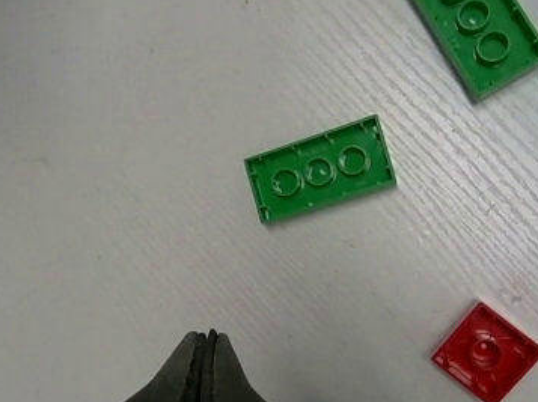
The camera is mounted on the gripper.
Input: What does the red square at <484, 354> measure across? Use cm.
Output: 3.2 cm
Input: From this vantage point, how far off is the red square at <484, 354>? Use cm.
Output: 24.6 cm
